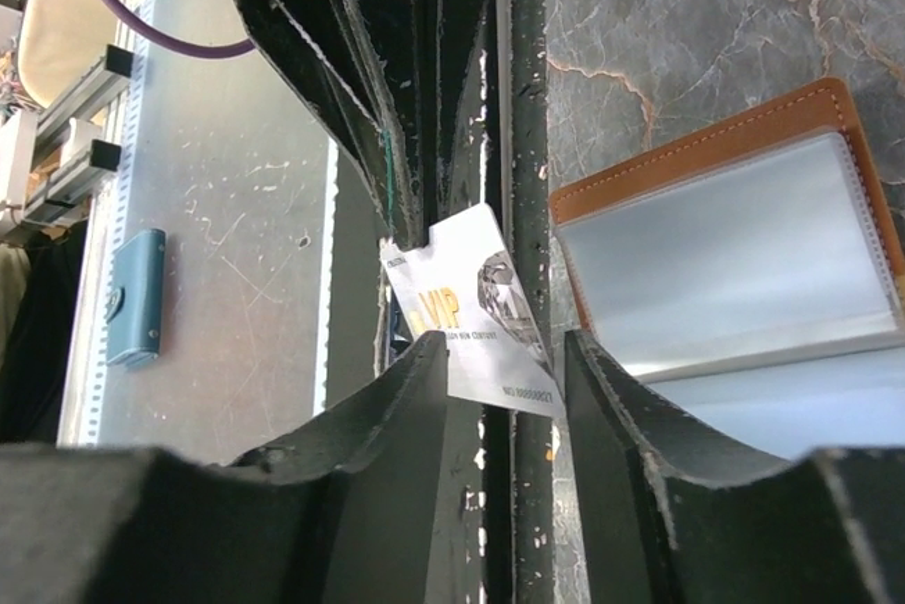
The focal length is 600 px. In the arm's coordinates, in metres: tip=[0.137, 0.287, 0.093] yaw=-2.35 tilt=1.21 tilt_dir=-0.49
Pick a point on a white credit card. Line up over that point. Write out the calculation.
White credit card: pixel (454, 278)
Going straight down, the gripper lands at: (505, 341)
Gap right in the image ≈ -0.015 m
Gap up in the image ≈ 0.018 m
Image right, in the arm's axes = (cos(yaw), sin(yaw)) = (cos(-2.35), sin(-2.35)) = (-0.703, -0.711)
Image up, in the arm's axes = (-sin(yaw), cos(yaw)) = (0.711, -0.703)
Move = gap right × image right + gap up × image up = -0.015 × (-0.703, -0.711) + 0.018 × (0.711, -0.703) = (0.023, -0.002) m
New position = tip + move = (0.137, 0.287) + (0.023, -0.002) = (0.160, 0.285) m
Distance to move = √(0.023² + (-0.002)²) = 0.023 m
Lined up before the move (within 0.02 m)? 0.023 ≥ 0.02, so no
